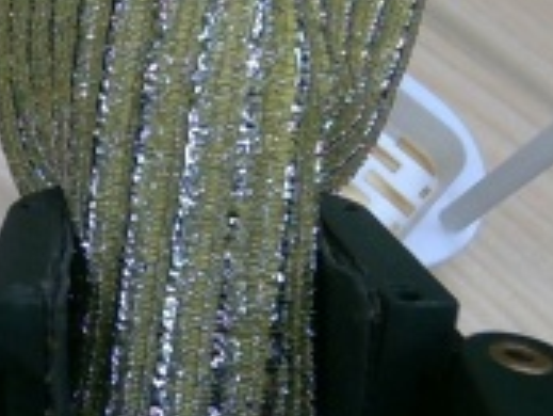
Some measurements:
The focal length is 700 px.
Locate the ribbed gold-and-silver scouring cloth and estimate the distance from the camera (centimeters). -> <212, 107>, 7.9 cm
